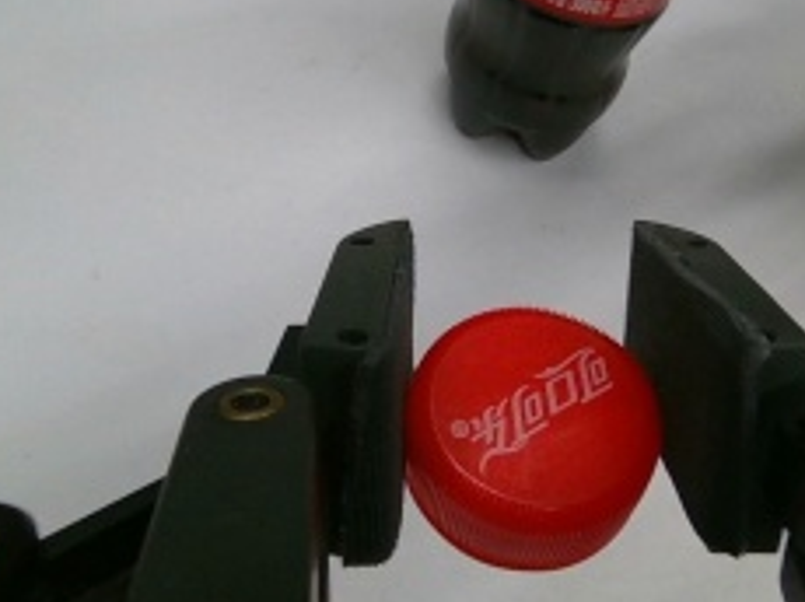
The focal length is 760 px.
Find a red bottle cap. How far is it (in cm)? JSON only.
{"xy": [533, 439], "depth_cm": 8.9}
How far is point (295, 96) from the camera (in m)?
0.257
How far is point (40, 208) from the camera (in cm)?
21.8
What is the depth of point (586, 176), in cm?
26.8
